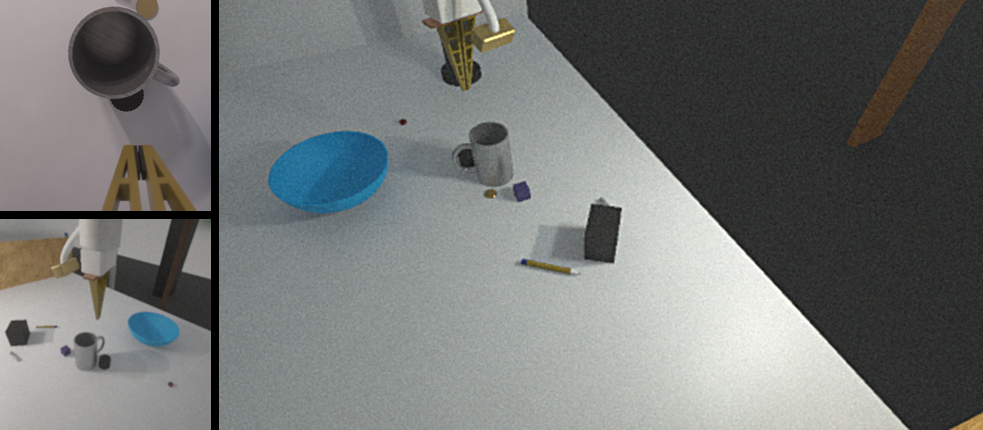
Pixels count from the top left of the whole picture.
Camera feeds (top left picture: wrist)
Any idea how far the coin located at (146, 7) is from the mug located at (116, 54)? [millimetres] 58 millimetres
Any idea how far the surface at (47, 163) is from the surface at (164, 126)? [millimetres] 164 millimetres
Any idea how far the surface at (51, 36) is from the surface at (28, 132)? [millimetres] 124 millimetres
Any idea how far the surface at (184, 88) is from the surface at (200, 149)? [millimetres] 93 millimetres
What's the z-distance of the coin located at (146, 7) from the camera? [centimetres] 25.2 centimetres
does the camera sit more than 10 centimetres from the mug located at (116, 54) yes
